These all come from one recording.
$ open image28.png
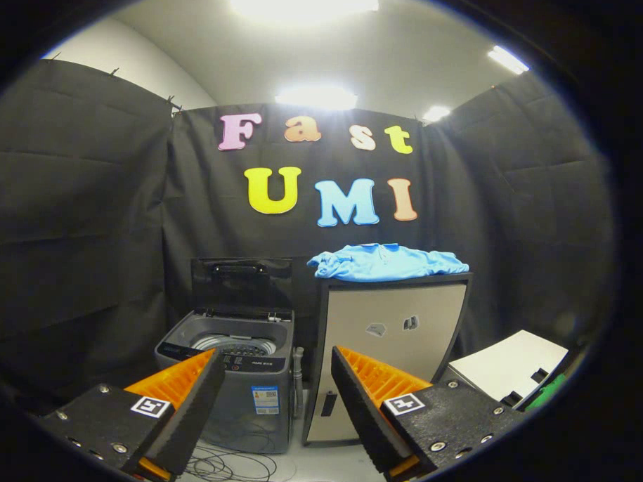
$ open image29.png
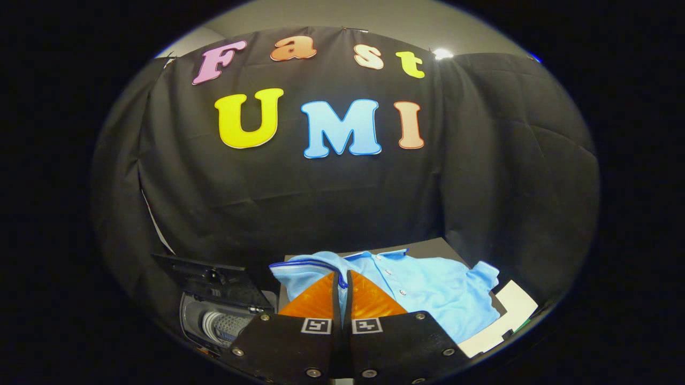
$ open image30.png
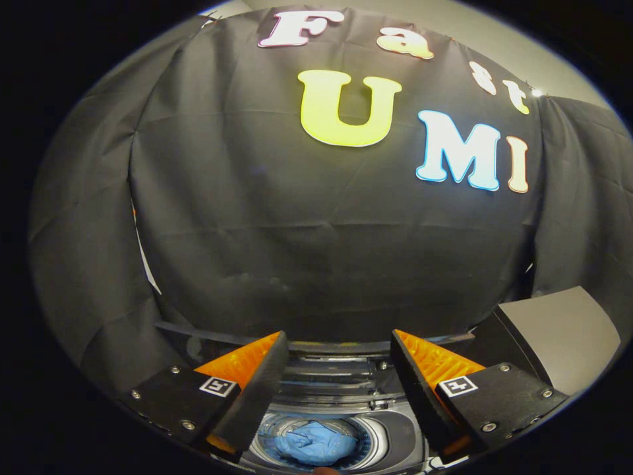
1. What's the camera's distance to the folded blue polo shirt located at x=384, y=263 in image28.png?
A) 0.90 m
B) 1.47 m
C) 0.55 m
C
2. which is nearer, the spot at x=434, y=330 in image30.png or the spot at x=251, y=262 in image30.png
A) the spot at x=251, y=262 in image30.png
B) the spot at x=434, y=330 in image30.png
A
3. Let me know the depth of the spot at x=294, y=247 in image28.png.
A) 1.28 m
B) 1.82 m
A
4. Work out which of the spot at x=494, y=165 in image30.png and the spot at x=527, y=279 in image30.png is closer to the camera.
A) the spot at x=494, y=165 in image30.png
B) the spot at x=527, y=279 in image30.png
A
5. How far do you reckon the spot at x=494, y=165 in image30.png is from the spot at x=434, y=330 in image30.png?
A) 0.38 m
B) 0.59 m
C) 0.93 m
C
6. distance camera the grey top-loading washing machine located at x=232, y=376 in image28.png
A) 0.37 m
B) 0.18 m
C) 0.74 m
A
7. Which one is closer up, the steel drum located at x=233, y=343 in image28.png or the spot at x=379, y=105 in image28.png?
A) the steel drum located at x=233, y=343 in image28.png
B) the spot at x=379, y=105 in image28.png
A
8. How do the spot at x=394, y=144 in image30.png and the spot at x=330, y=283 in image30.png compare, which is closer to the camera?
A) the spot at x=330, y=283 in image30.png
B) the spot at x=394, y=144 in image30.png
B
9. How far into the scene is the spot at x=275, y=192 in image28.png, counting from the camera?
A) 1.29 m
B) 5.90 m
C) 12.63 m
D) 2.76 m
A
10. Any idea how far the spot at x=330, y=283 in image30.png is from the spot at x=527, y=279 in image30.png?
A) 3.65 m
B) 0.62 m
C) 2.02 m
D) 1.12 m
D
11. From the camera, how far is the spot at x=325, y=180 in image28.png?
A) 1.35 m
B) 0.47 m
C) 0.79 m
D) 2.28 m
A
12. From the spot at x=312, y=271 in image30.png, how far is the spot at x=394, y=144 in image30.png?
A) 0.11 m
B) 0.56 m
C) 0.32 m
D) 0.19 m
B
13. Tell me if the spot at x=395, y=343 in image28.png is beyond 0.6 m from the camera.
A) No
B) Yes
A
